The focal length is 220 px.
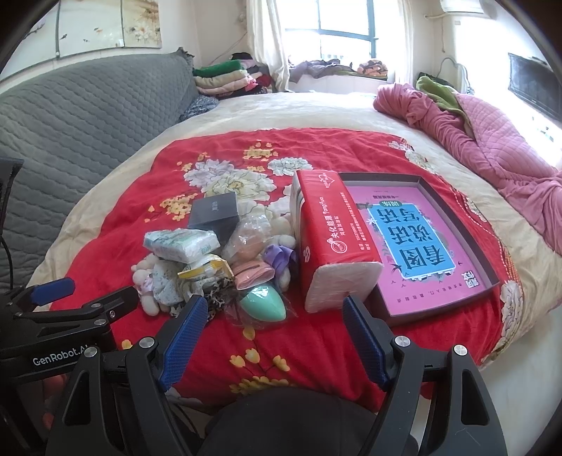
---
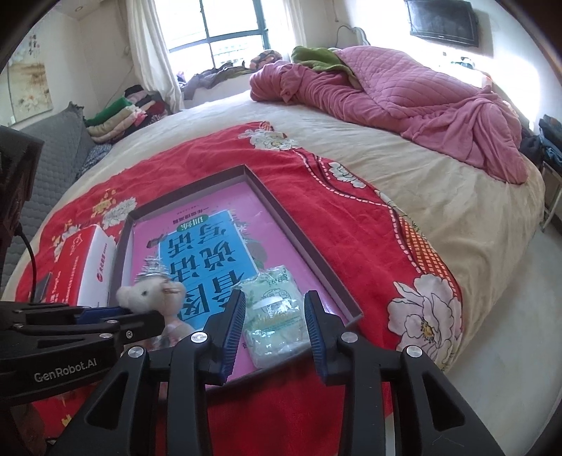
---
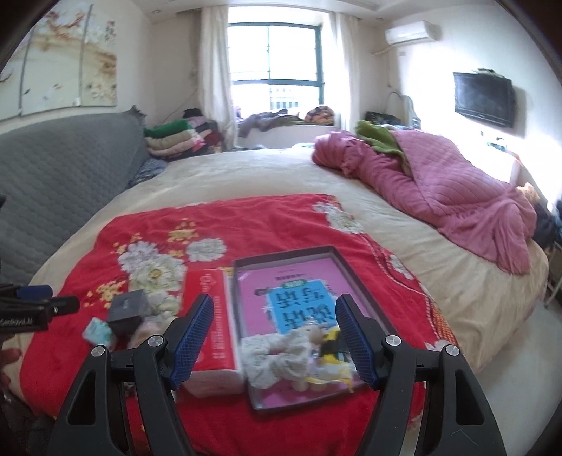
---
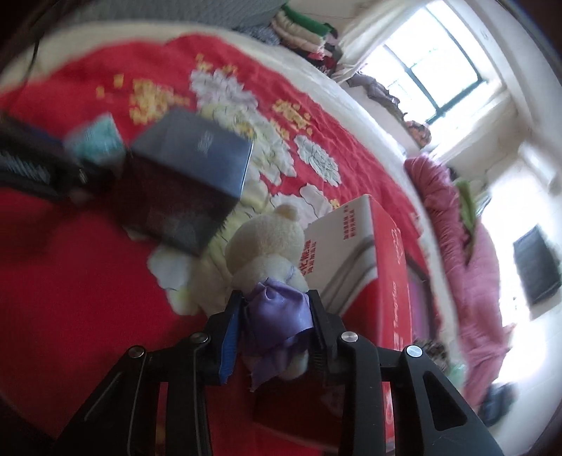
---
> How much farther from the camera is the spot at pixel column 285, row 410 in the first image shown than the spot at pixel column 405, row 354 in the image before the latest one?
100 mm.
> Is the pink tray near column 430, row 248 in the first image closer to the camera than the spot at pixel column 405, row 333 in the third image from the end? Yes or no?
No.
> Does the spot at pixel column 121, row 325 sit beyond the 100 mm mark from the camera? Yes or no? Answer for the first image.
Yes.
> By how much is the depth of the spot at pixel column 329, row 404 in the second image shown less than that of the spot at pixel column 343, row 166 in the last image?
252 mm.
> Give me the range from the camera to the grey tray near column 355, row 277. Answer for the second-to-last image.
394 mm.
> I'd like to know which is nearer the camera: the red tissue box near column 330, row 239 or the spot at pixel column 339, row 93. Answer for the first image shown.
The red tissue box near column 330, row 239.
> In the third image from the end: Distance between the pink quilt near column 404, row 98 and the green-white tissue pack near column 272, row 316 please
649 mm.
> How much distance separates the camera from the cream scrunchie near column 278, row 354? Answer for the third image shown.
246 mm.
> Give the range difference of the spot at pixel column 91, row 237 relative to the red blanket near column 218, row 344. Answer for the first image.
152 mm.
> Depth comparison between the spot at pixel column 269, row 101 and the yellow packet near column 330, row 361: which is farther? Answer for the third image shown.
The spot at pixel column 269, row 101.
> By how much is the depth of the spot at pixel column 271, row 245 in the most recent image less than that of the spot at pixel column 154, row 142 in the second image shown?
693 mm.
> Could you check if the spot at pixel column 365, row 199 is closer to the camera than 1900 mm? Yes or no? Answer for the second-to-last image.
Yes.
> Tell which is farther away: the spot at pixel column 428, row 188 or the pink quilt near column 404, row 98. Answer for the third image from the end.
The pink quilt near column 404, row 98.
